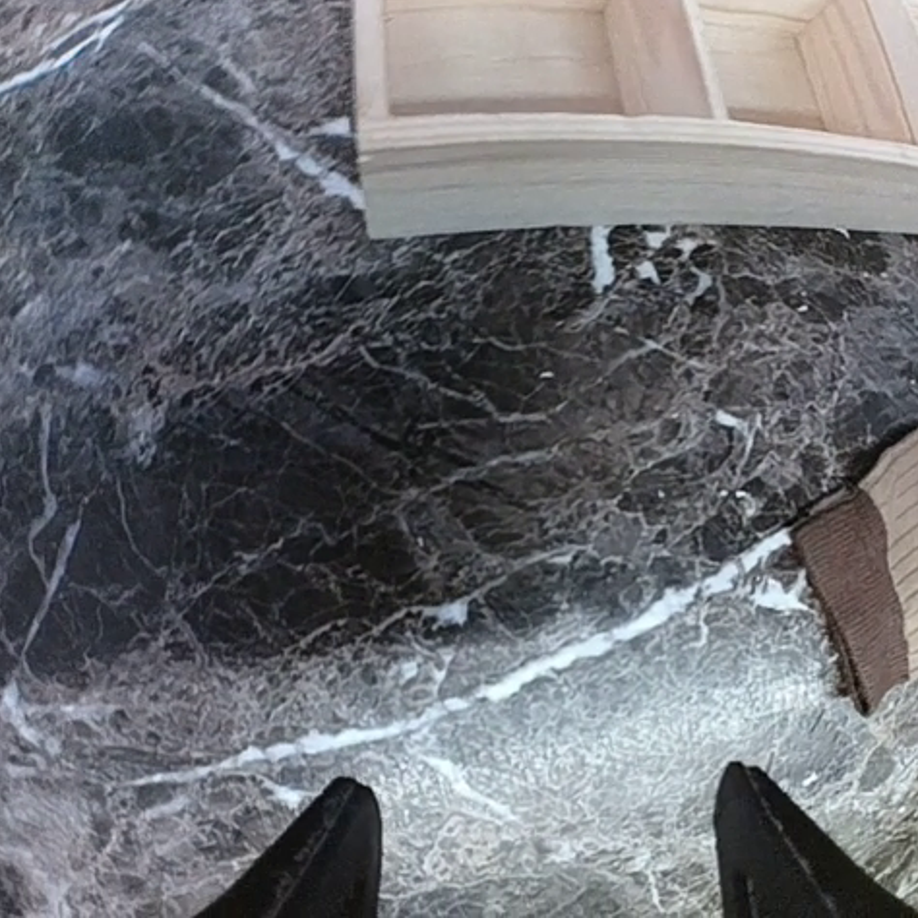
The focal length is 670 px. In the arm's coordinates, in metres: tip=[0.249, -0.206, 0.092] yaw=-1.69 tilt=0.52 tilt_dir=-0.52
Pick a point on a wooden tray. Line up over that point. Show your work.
Wooden tray: pixel (866, 109)
Spot straight below the gripper: (481, 676)
Error right in the image ~ 0.119 m
Error up in the image ~ 0.166 m
Image right, in the arm's axes = (cos(yaw), sin(yaw)) = (cos(-1.69), sin(-1.69)) = (-0.119, -0.993)
Image up, in the arm's axes = (-sin(yaw), cos(yaw)) = (0.993, -0.119)
Move = error right * image right + error up * image up = 0.119 * (-0.119, -0.993) + 0.166 * (0.993, -0.119) = (0.151, -0.138) m
Target = tip + move = (0.249, -0.206) + (0.151, -0.138) = (0.400, -0.344) m
Distance to move = sqrt(0.151**2 + (-0.138)**2) = 0.205 m
Lined up before moving (within 0.02 m)? 0.205 >= 0.02, so no
